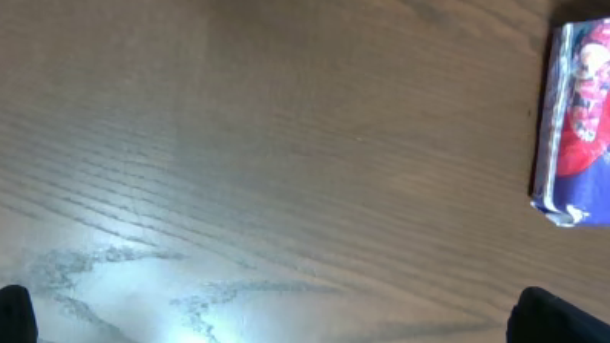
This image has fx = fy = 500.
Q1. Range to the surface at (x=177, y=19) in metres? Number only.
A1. 0.288

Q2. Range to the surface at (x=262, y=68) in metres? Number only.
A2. 0.303

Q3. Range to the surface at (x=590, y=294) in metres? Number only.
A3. 0.374

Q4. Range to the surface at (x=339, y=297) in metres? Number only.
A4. 0.338

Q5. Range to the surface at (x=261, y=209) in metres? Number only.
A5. 0.317

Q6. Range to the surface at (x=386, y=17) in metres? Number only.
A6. 0.312

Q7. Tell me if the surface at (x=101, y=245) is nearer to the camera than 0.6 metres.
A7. Yes

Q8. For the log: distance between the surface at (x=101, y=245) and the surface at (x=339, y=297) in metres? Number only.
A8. 0.156

